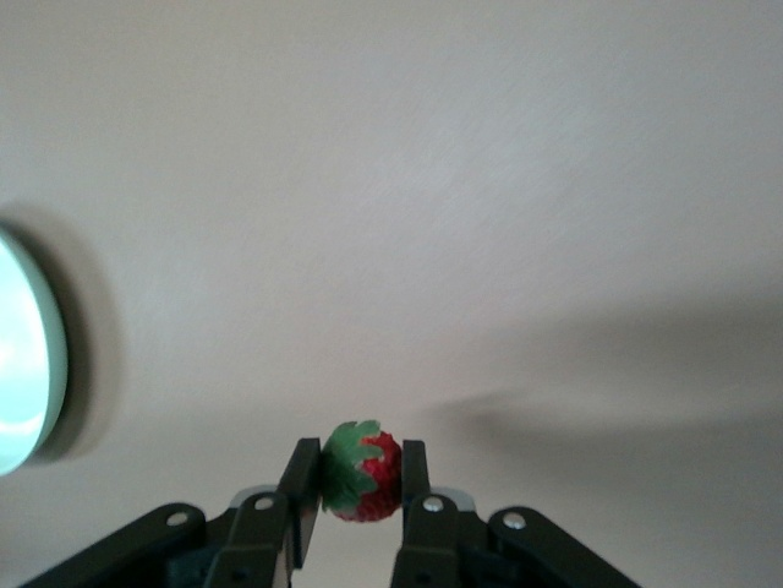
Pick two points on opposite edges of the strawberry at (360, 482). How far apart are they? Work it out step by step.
Physical size ~ 3.0 cm
Opposite edges: (360, 422), (360, 522)
Apparent size = 522 - 422 = 100 px
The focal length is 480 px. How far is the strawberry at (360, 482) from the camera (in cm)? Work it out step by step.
Depth = focal length * physical size / apparent size = 480 * 3.0 / 100 = 14.4 cm
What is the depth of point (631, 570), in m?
0.211
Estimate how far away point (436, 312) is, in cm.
23.3
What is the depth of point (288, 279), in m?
0.263
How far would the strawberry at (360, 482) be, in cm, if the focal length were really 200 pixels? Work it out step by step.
Depth = focal length * physical size / apparent size = 200 * 3.0 / 100 = 6.0 cm
